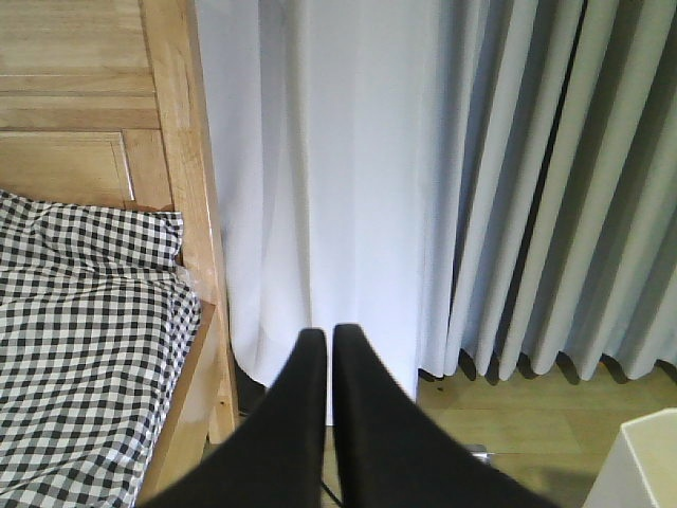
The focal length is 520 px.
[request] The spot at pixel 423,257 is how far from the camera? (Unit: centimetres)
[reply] 105
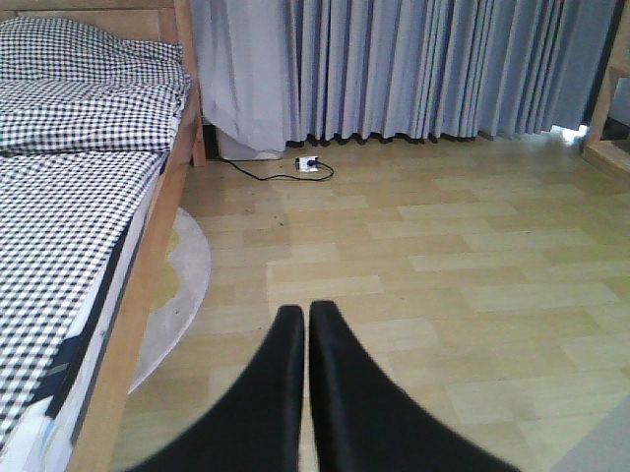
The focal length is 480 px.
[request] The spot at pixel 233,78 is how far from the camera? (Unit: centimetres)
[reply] 229
